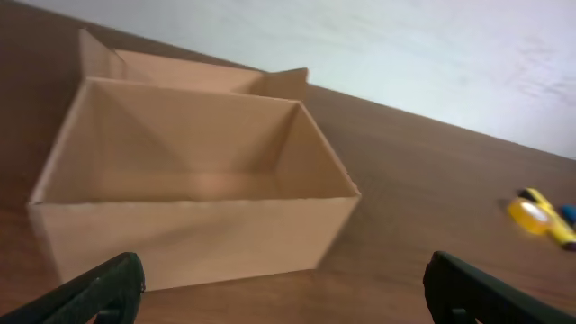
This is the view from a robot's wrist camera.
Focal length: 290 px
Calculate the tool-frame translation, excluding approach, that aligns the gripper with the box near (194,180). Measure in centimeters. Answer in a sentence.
It's 10.1 cm left and 8.3 cm down.
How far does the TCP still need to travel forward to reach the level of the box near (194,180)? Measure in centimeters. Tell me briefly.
20.3 cm along the approach axis.
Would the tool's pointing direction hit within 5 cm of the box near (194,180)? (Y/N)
N.
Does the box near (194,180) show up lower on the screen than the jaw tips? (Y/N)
N.
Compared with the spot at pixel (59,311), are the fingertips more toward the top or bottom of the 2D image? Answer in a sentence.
The fingertips are nearer the top of the 2D image than the spot at pixel (59,311).
